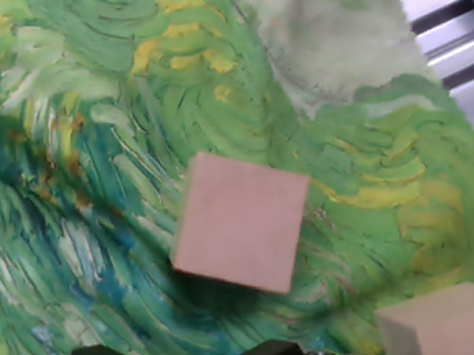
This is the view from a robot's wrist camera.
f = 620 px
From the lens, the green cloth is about 349 mm away.
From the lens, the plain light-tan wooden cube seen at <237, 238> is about 300 mm away.
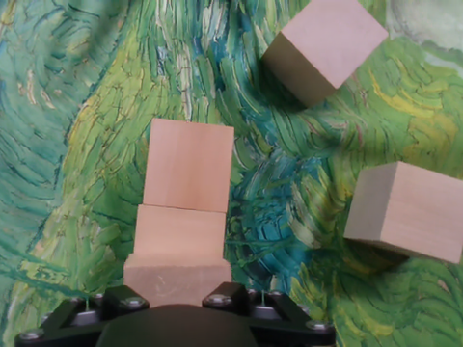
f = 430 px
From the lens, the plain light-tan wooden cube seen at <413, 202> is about 308 mm away.
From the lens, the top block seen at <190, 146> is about 300 mm away.
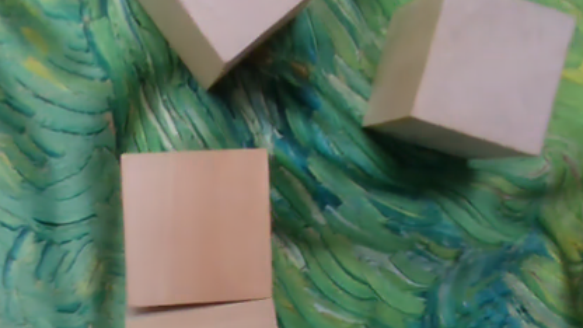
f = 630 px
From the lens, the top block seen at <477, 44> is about 254 mm away.
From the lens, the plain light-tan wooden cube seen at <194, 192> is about 245 mm away.
